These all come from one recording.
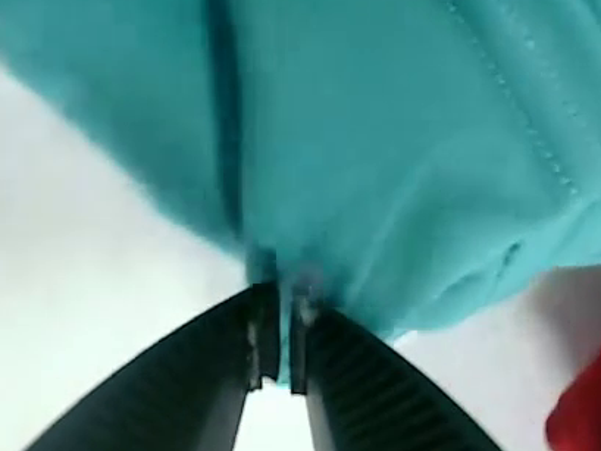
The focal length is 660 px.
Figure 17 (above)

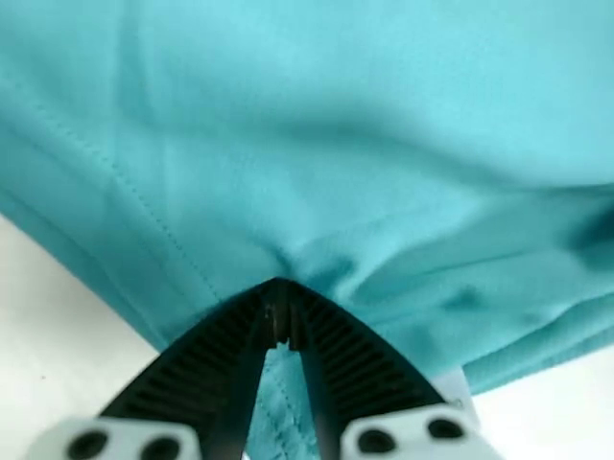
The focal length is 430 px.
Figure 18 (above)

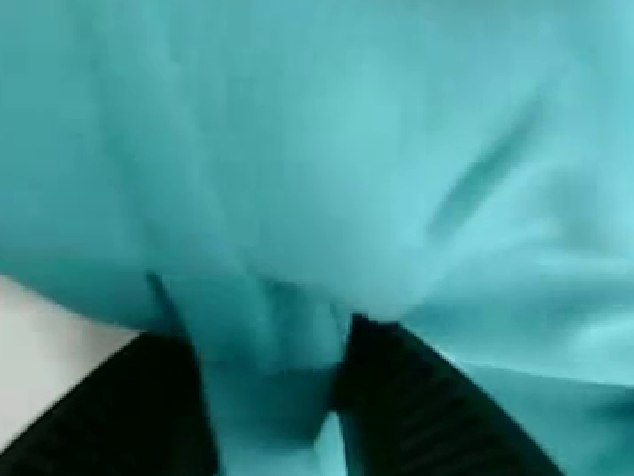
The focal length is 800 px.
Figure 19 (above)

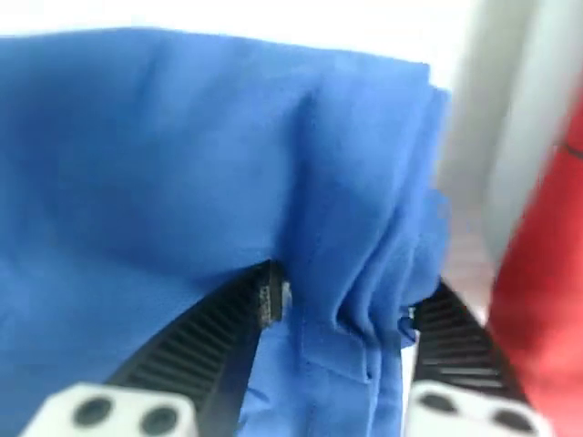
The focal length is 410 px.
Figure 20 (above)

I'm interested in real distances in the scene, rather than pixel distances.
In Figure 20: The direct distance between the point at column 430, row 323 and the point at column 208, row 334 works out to 54mm.
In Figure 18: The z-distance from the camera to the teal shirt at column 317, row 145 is 114mm.
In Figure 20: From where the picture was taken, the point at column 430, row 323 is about 102mm away.
